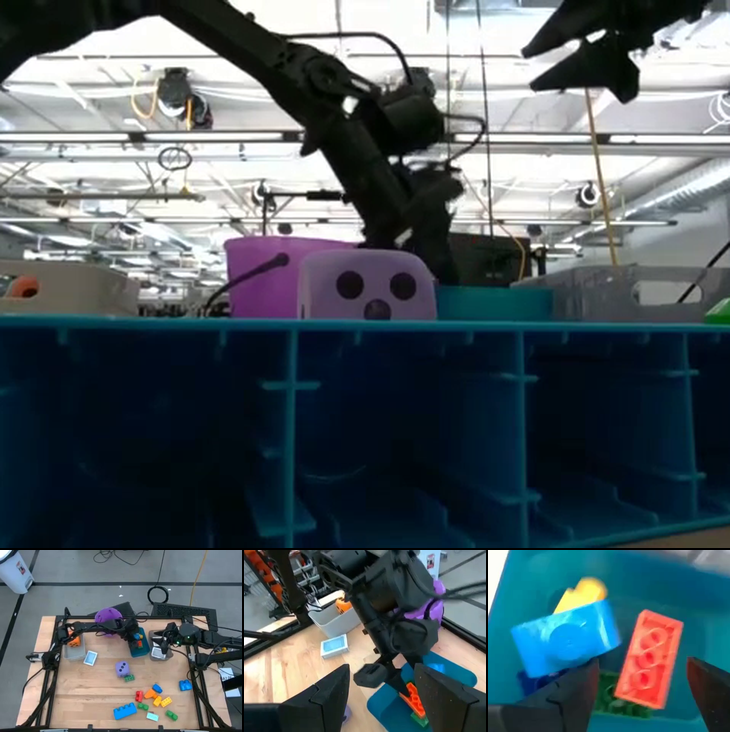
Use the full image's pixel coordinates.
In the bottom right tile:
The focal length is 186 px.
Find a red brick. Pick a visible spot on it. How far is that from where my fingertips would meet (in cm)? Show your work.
Where the fingertips would meet: pixel (641, 663), depth ≈ 11.0 cm
Red brick: pixel (648, 663), depth ≈ 13.2 cm
Ahead = object depth - fingertip depth = 13.2 - 11.0 = 2.2 cm
Right of the fingertips ≈ 0.7 cm
Down from the fingertips ≈ 0.4 cm
Total distance = √(ahead² + right² + down²) = √(2.2² + 0.7² + 0.4²) = 2.3 cm
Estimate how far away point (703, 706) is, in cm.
8.7
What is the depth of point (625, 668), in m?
0.127
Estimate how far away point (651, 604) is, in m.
0.189
